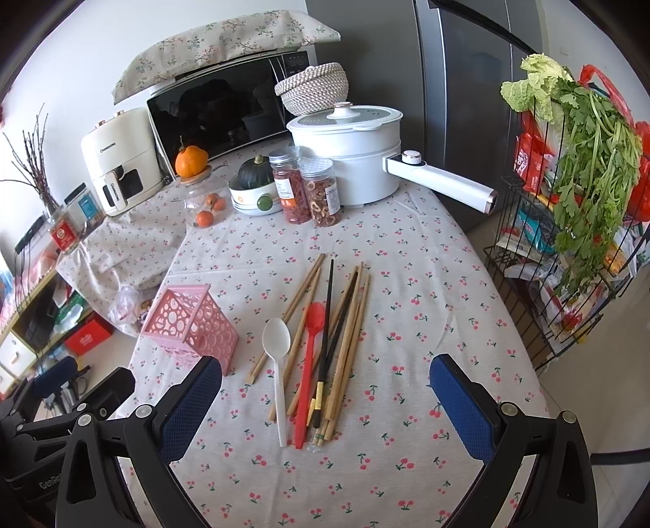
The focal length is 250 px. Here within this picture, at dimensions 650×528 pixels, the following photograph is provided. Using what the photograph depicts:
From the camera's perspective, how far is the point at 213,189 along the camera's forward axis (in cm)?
50.7

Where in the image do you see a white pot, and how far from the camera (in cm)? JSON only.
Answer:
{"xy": [354, 158], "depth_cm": 39.5}

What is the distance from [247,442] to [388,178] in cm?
48.6

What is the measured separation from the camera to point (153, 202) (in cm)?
56.7

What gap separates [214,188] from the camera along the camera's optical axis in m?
0.510

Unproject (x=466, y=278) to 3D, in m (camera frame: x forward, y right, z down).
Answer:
(0.333, 0.207, -0.011)

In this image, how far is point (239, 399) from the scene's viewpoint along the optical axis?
0.866 ft

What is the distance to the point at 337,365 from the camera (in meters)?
0.271

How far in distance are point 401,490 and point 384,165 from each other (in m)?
0.483

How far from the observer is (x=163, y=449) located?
2.10 inches

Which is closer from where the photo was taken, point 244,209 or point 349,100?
point 244,209

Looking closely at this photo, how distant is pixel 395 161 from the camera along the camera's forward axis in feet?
1.280

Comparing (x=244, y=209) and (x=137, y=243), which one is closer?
(x=244, y=209)

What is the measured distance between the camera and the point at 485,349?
252 millimetres

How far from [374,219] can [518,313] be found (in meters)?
0.365

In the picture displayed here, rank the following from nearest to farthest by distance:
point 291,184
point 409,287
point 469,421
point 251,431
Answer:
point 469,421 < point 251,431 < point 409,287 < point 291,184

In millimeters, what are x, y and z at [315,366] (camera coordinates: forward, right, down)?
(280, -14, 93)

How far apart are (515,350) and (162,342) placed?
0.419 metres
